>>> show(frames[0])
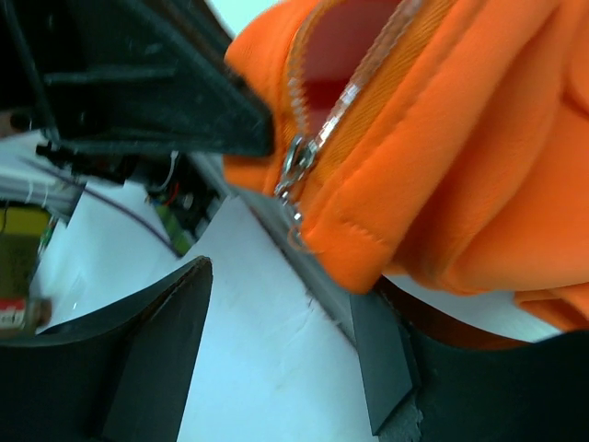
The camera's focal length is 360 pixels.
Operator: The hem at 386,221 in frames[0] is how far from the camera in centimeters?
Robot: approximately 9.1 centimetres
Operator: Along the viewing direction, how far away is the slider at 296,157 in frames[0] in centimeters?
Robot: approximately 9.9 centimetres
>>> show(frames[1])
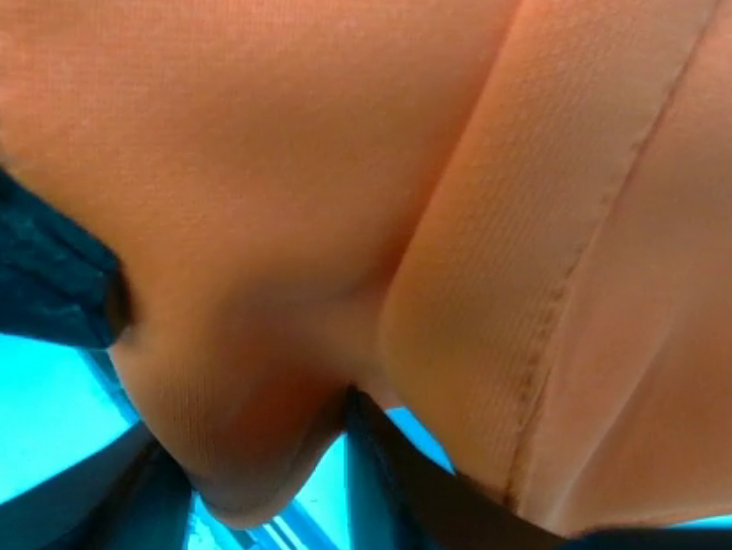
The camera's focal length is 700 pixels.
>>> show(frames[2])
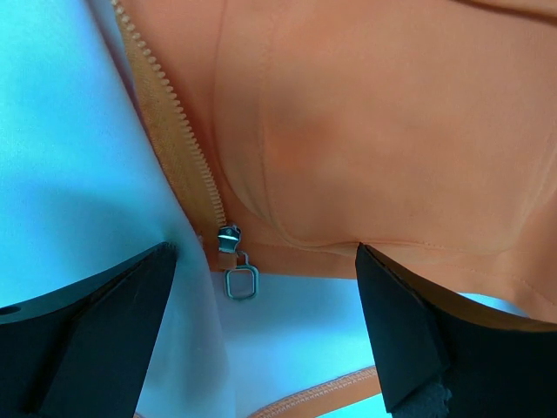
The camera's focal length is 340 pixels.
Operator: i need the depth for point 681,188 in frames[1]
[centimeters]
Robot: approximately 8.5 centimetres
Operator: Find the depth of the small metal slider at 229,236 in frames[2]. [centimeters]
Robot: approximately 15.7 centimetres
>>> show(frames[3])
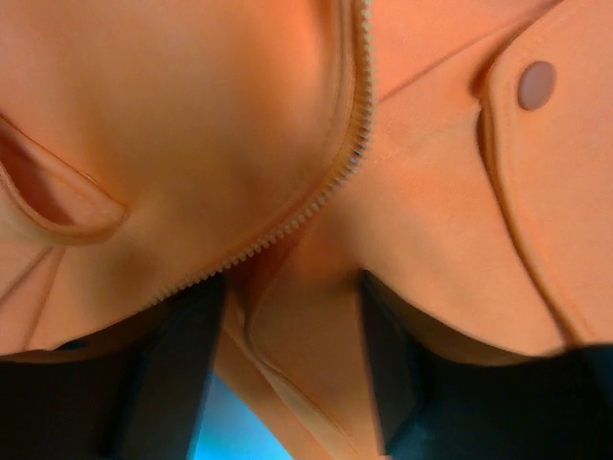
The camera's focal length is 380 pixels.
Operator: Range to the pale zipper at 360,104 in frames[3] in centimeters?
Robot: approximately 13.1 centimetres
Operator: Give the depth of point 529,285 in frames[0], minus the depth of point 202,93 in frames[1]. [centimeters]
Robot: 8.2 centimetres
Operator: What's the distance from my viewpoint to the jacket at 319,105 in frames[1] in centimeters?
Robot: approximately 6.9 centimetres
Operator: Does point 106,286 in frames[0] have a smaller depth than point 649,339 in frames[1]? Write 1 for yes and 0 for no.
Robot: 0
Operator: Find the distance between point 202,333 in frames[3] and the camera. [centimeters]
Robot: approximately 11.5 centimetres
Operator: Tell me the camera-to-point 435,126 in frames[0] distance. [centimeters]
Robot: approximately 8.3 centimetres
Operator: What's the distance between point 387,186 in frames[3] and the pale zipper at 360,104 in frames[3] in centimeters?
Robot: approximately 3.3 centimetres
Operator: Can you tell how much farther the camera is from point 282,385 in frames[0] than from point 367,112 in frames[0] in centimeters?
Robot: approximately 23.3 centimetres
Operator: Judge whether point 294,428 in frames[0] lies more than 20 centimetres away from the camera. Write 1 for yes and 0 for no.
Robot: 1
